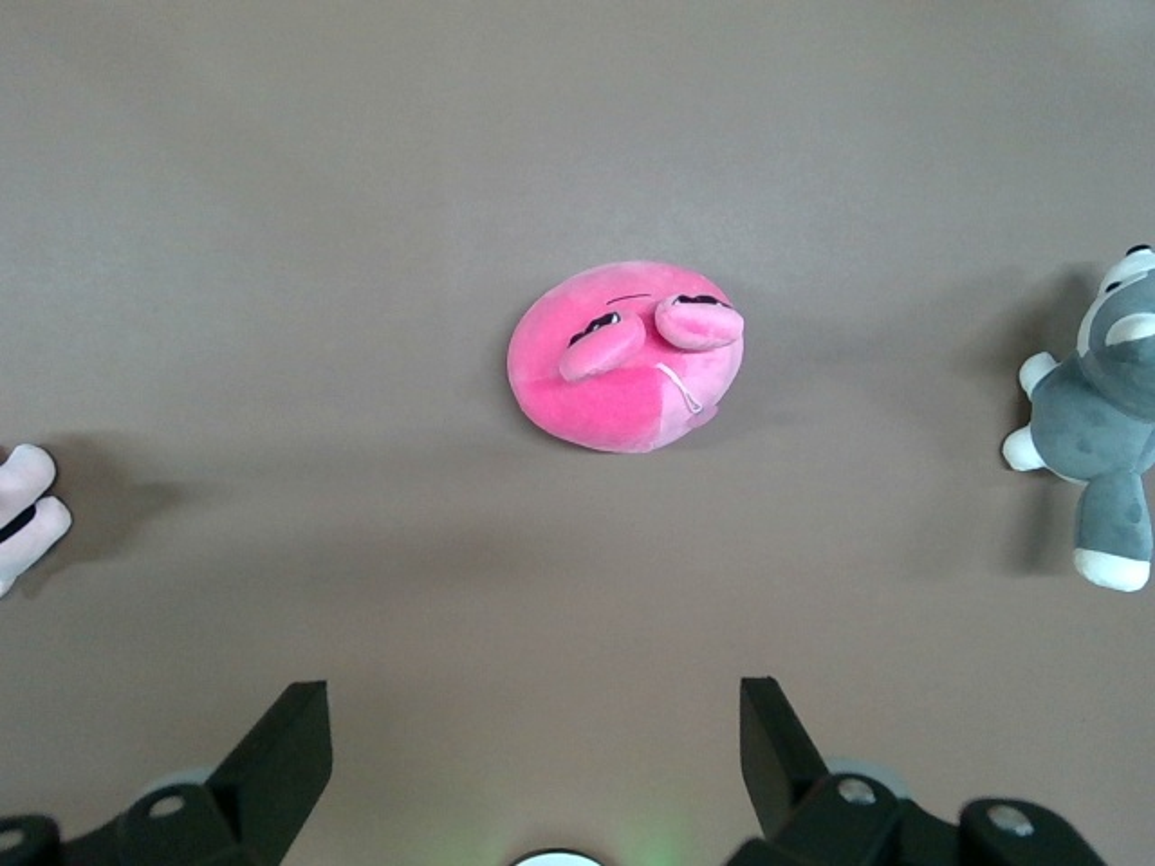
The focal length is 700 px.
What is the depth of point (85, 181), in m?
0.61
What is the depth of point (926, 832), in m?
0.10
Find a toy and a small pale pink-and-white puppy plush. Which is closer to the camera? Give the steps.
Toy: at (627, 352), depth: about 49.8 cm
Small pale pink-and-white puppy plush: at (33, 518), depth: about 62.1 cm
Comparison: 49.8 < 62.1
Closer: toy
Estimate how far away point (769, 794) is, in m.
0.13
